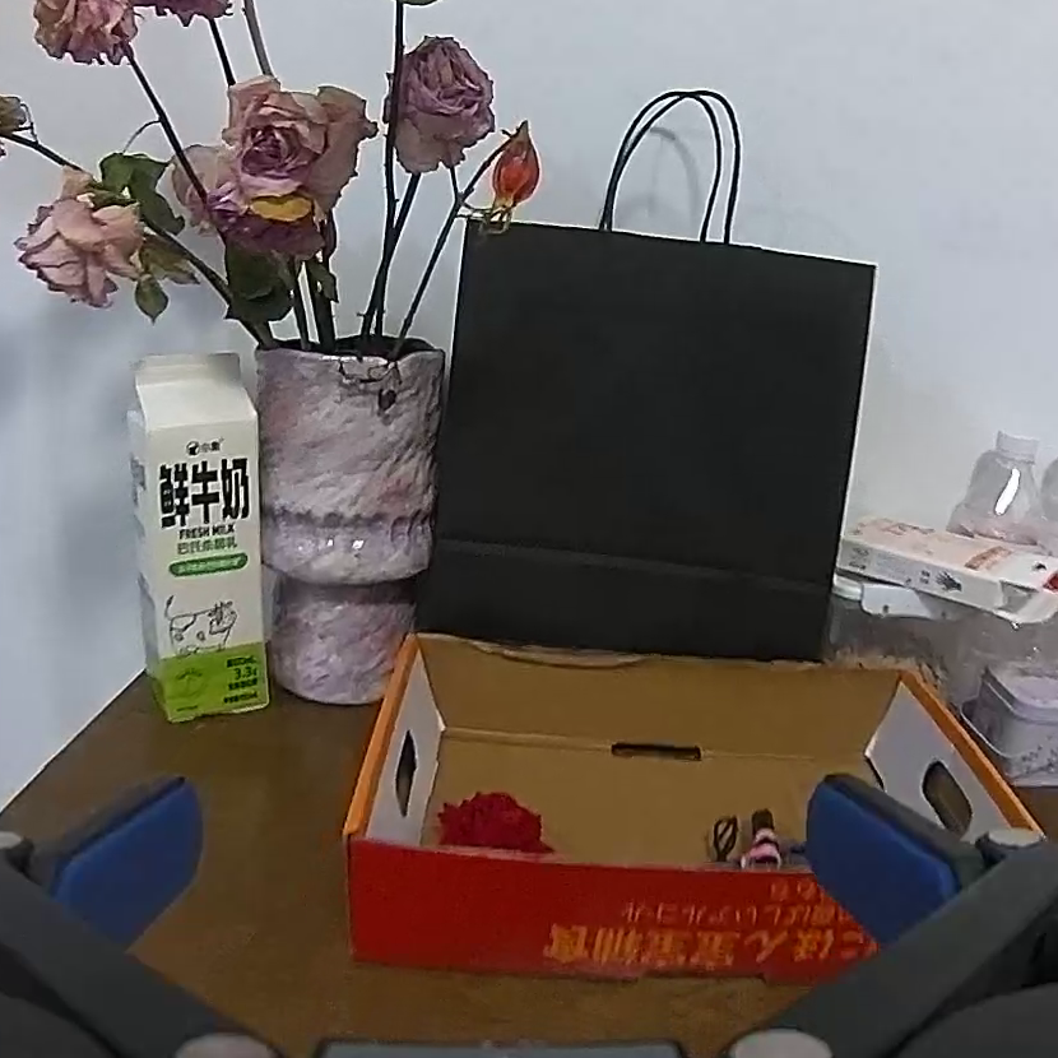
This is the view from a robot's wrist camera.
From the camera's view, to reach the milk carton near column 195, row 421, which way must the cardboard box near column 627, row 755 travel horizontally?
left
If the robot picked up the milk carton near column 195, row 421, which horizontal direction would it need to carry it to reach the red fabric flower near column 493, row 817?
right
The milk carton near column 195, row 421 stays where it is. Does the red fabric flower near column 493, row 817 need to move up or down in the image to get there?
up
